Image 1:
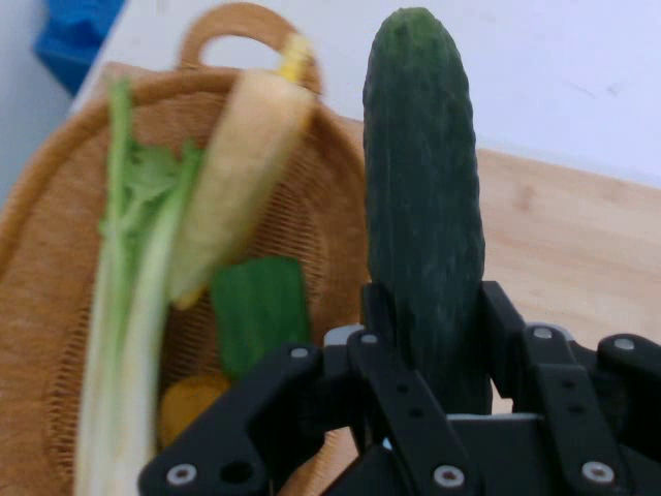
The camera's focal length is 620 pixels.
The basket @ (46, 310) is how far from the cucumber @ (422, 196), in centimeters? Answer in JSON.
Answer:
{"answer_cm": 37.0}
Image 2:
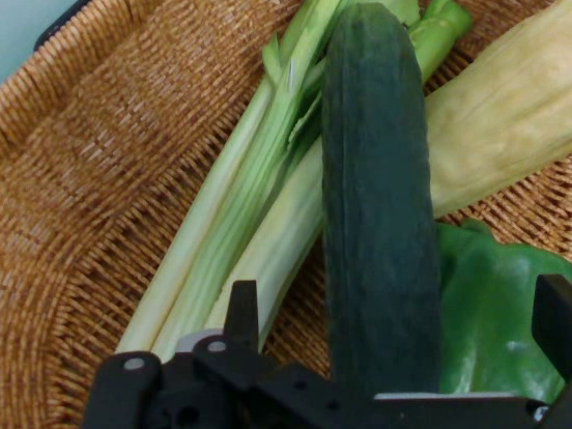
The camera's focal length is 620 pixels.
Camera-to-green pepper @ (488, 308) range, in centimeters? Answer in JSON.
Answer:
{"answer_cm": 22.5}
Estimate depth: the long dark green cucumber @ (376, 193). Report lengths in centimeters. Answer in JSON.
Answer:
{"answer_cm": 21.0}
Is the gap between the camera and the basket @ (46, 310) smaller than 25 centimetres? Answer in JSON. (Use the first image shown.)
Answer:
{"answer": false}
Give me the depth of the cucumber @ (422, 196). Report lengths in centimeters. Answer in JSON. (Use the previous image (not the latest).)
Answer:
{"answer_cm": 18.2}
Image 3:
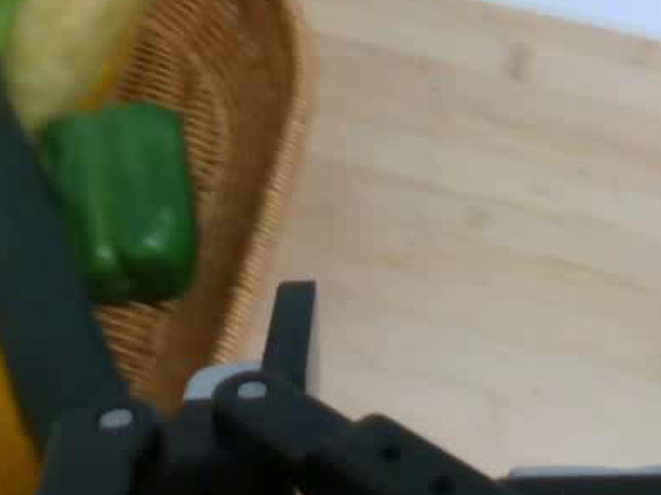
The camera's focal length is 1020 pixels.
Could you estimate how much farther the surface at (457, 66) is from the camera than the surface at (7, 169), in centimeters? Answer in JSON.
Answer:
{"answer_cm": 12.8}
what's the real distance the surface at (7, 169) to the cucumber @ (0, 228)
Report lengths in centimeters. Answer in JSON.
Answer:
{"answer_cm": 2.6}
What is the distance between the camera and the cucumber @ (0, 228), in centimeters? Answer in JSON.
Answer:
{"answer_cm": 39.8}
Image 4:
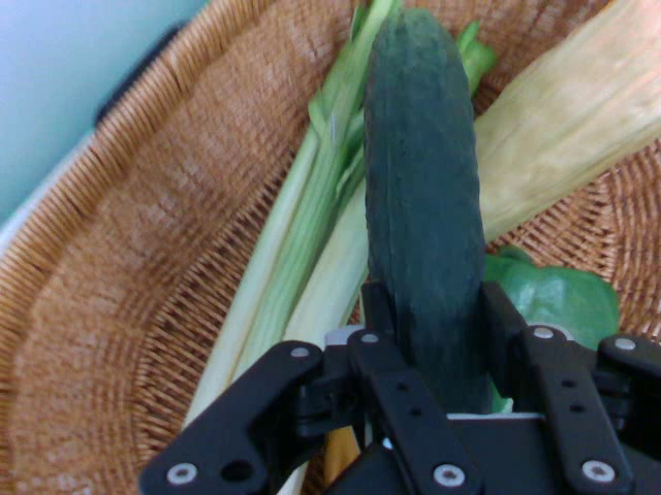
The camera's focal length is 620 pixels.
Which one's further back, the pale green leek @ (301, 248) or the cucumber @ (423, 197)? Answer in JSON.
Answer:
{"answer": "pale green leek"}
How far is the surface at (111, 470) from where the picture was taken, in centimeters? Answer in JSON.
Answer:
{"answer_cm": 29.0}
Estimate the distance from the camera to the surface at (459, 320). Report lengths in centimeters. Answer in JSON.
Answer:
{"answer_cm": 16.5}
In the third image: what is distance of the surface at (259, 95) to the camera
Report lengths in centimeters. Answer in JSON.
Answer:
{"answer_cm": 51.0}
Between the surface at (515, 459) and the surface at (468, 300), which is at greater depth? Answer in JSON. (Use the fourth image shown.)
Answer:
{"answer": "surface at (468, 300)"}
